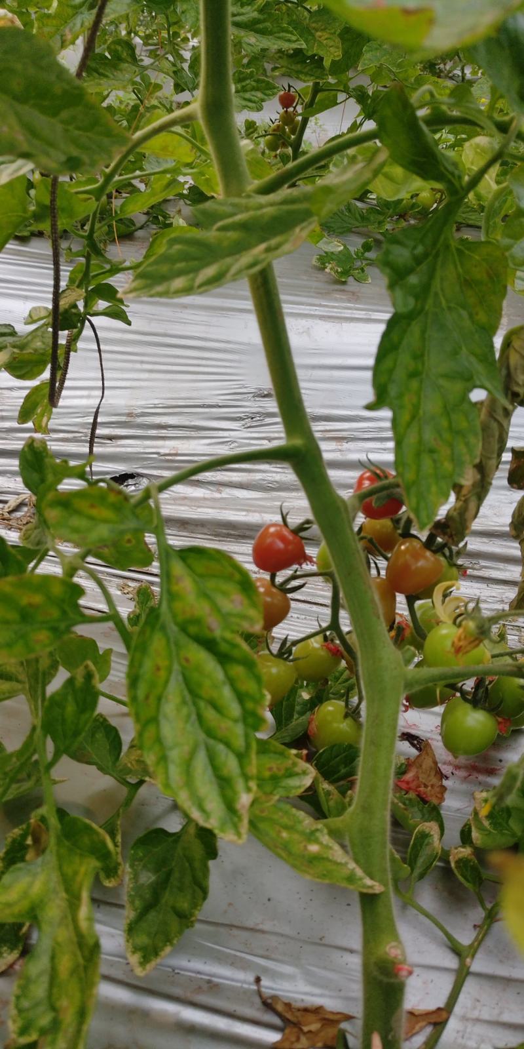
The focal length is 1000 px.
**Question:** Can you estimate how long the green leaflet at pixel (436, 355) is? Report lengths in centimetres.
**Answer:** about 10.8 centimeters

**Question:** Please estimate the real-world length of the unripe green tomato at pixel (445, 650), taking its longest visible dimension. Report lengths in centimetres.
**Answer:** about 3.2 centimeters

**Question:** Quick one: the green leaflet at pixel (436, 355) or the unripe green tomato at pixel (445, 650), which is farther out from the camera?
**Answer:** the unripe green tomato

**Question:** how far away is the unripe green tomato at pixel (445, 650) from the green leaflet at pixel (436, 355)
Report lengths in centimetres.
**Answer:** about 18.5 centimeters

